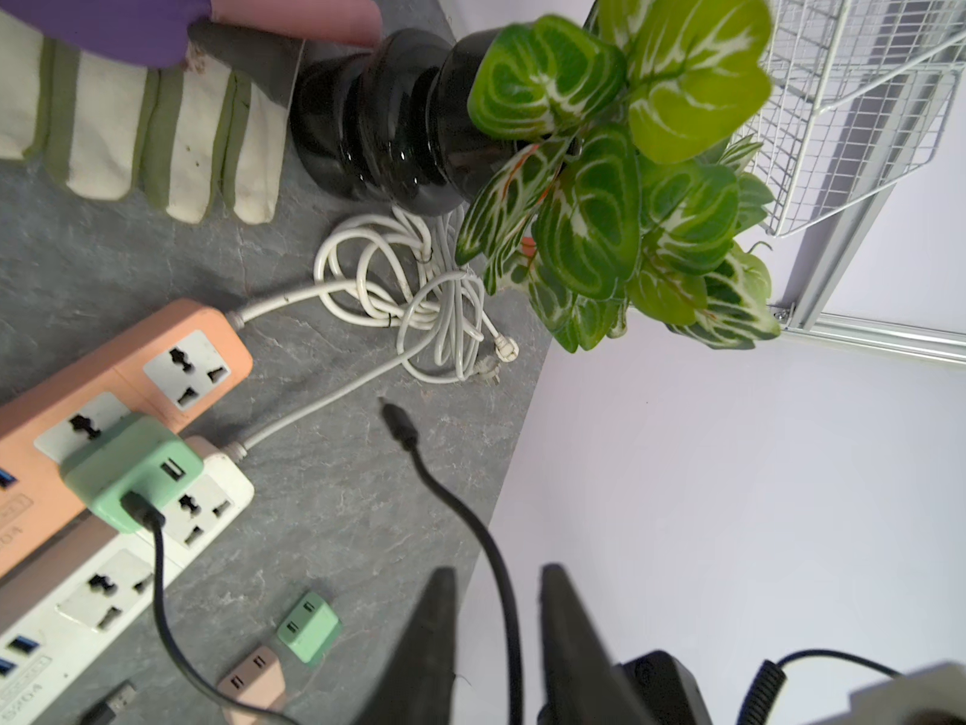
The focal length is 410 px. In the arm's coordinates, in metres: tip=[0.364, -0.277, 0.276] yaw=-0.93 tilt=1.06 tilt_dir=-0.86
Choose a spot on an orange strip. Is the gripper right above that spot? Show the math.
Orange strip: pixel (30, 414)
Where the gripper would land: (84, 371)
Error right in the picture ≈ -0.023 m
Error up in the picture ≈ -0.010 m
Picture right, in the arm's axes = (cos(yaw), sin(yaw)) = (cos(-0.93), sin(-0.93)) = (0.598, -0.802)
Picture up, in the arm's axes = (-sin(yaw), cos(yaw)) = (0.802, 0.598)
Move = error right × picture right + error up × picture up = -0.023 × (0.598, -0.802) + (-0.010) × (0.802, 0.598) = (-0.022, 0.012) m
Goal = tip + move = (0.364, -0.277) + (-0.022, 0.012) = (0.342, -0.265) m
Distance to move = √((-0.022)² + 0.012²) = 0.025 m
Lined up (within 0.02 m)? 0.025 ≥ 0.02, so no
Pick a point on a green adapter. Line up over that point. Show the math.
Green adapter: pixel (118, 477)
Where the gripper would land: (84, 371)
Error right in the picture ≈ -0.015 m (as if seen from straight overhead; perspective puts the point's pixel right of the landing spot)
Error up in the picture ≈ -0.030 m
Picture right, in the arm's axes = (cos(yaw), sin(yaw)) = (cos(-0.93), sin(-0.93)) = (0.598, -0.802)
Picture up, in the arm's axes = (-sin(yaw), cos(yaw)) = (0.802, 0.598)
Move = error right × picture right + error up × picture up = -0.015 × (0.598, -0.802) + (-0.030) × (0.802, 0.598) = (-0.033, -0.006) m
Goal = tip + move = (0.364, -0.277) + (-0.033, -0.006) = (0.331, -0.283) m
Distance to move = √((-0.033)² + (-0.006)²) = 0.034 m
Already lined up (within 0.02 m)? 0.034 ≥ 0.02, so no
